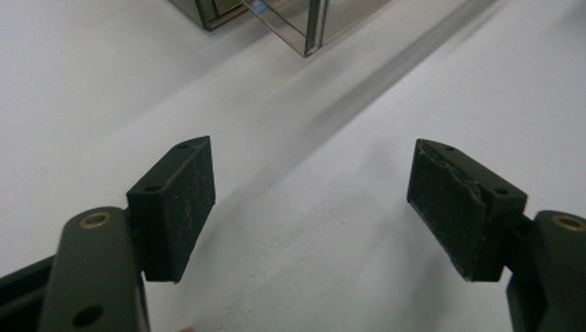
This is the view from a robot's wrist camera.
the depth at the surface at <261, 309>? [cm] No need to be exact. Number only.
10
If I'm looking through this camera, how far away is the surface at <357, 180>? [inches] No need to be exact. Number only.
5
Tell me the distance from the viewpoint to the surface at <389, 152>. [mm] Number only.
126
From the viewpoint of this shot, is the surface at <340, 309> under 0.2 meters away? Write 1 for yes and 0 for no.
1
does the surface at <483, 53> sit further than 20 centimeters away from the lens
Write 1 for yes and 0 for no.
0
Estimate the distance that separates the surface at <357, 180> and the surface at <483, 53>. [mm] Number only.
100
